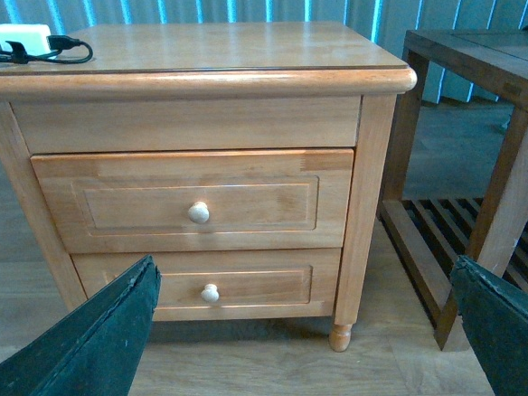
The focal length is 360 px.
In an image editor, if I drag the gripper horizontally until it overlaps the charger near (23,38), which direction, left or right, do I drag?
left

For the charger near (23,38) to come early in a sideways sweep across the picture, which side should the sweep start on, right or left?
left

